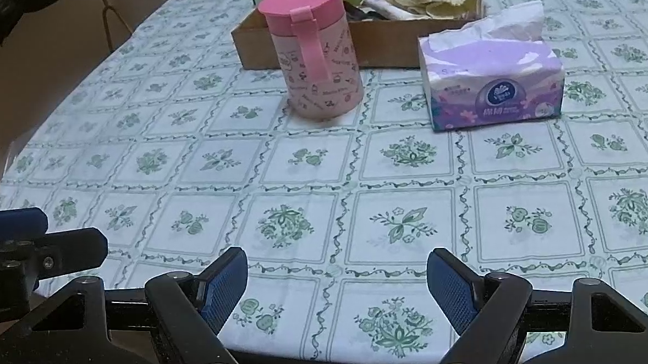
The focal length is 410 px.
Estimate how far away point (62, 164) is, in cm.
50.8
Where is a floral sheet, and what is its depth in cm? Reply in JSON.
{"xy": [180, 152], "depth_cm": 46.5}
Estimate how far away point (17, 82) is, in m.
1.21
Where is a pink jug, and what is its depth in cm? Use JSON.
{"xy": [306, 18], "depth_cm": 38.1}
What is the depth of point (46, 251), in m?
0.14
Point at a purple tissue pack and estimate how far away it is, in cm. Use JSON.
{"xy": [477, 83], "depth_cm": 35.9}
